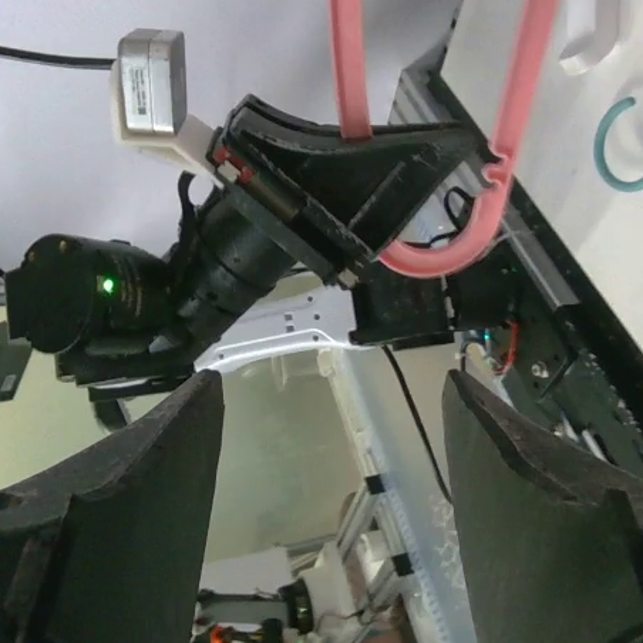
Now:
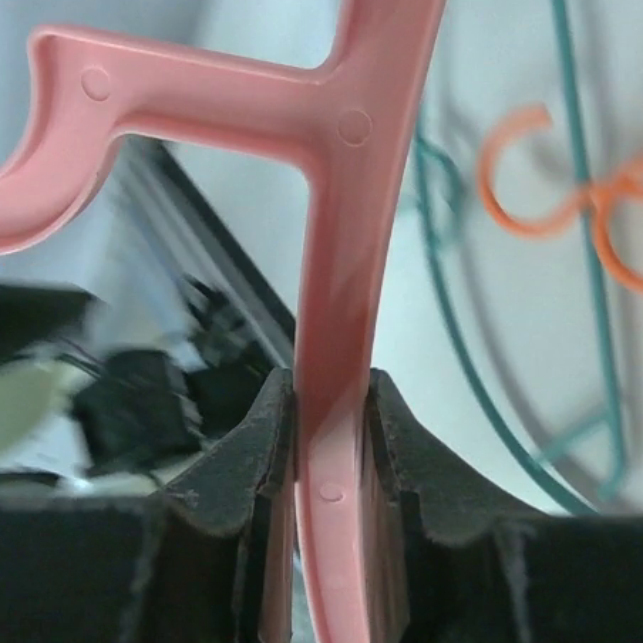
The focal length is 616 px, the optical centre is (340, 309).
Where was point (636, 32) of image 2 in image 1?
out of view
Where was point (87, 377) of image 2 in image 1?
hidden
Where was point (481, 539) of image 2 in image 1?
on the gripper
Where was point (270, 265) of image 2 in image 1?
[526, 171]
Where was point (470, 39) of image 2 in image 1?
out of view
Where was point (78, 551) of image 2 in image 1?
on the gripper
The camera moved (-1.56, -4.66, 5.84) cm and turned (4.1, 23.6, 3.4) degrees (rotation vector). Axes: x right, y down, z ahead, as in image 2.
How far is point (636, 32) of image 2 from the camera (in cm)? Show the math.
In image 1: out of view, so can't triangulate
Estimated depth ≈ 27.4 cm
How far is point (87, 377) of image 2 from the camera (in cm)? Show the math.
In image 1: hidden, so can't triangulate
Estimated depth ≈ 43.0 cm
